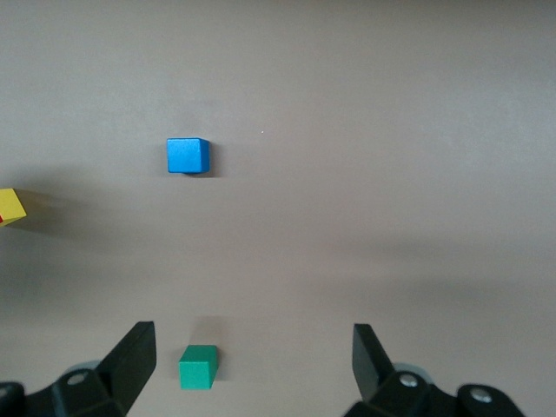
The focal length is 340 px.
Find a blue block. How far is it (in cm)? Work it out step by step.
Location: (188, 152)
Edges: (168, 155), (208, 155)
Apparent size = 208 - 168 = 40 px
Physical size ≈ 5.8 cm
Distance = focal length × physical size / apparent size = 340 × 5.8 / 40 = 49.3 cm
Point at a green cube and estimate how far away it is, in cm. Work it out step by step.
Location: (200, 360)
Edges: (198, 345), (198, 388)
Apparent size = 388 - 345 = 43 px
Physical size ≈ 6.6 cm
Distance = focal length × physical size / apparent size = 340 × 6.6 / 43 = 52.2 cm
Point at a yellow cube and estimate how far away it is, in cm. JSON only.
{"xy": [12, 210], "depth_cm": 52.9}
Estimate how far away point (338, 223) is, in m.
0.540
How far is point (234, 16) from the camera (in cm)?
50.1
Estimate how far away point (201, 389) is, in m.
0.589
